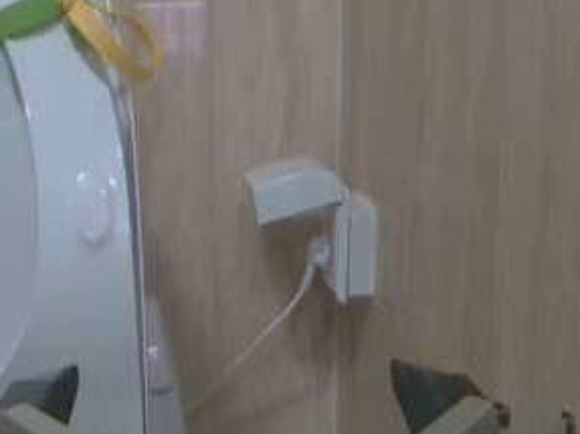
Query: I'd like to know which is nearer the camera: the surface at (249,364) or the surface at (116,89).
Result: The surface at (116,89)
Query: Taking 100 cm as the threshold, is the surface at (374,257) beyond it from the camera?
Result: No
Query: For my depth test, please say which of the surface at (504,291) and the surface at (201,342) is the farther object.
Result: The surface at (201,342)
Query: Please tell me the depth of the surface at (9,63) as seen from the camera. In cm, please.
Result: ~58.2 cm
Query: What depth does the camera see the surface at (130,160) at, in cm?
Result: ~56.1 cm
